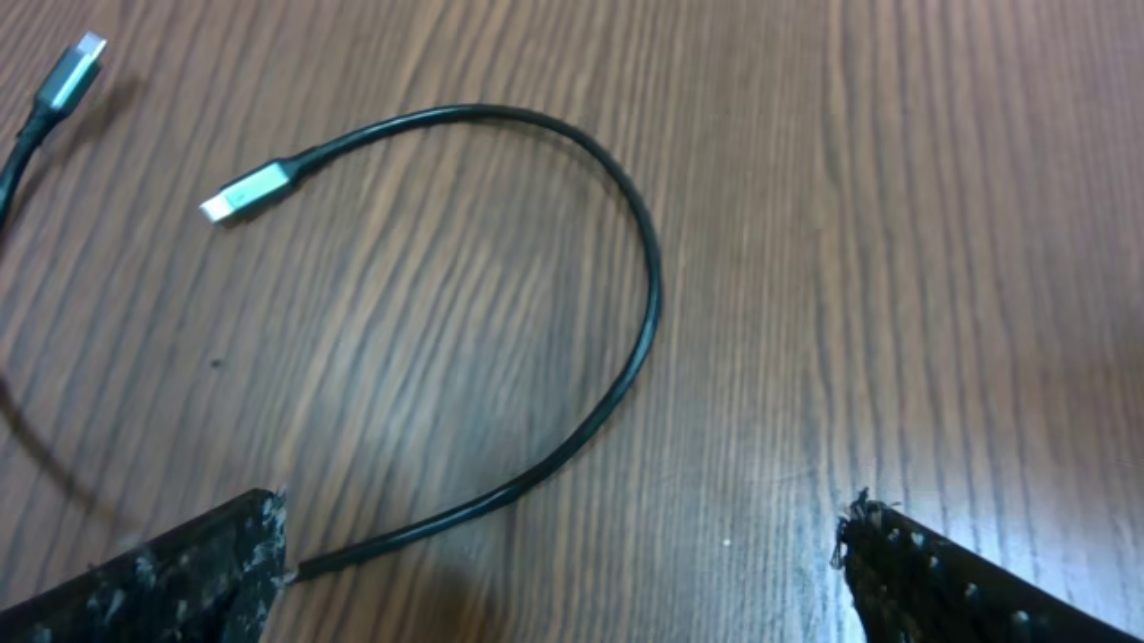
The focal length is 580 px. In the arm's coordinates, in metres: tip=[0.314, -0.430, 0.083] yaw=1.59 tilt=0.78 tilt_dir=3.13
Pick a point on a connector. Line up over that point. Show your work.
Connector: at (68, 81)
Where the gripper would land: (561, 523)
Error right in the image ~ -0.170 m
Error up in the image ~ 0.141 m
Image right, in the arm's axes = (cos(yaw), sin(yaw)) = (cos(1.59), sin(1.59)) = (-0.019, 1.000)
Image up, in the arm's axes = (-sin(yaw), cos(yaw)) = (-1.000, -0.019)
Move = error right * image right + error up * image up = -0.170 * (-0.019, 1.000) + 0.141 * (-1.000, -0.019) = (-0.138, -0.173) m
New position = tip + move = (0.314, -0.430) + (-0.138, -0.173) = (0.176, -0.603) m
Length of the move = sqrt((-0.138)**2 + (-0.173)**2) = 0.221 m
Already lined up (within 0.02 m)? 0.221 >= 0.02, so no
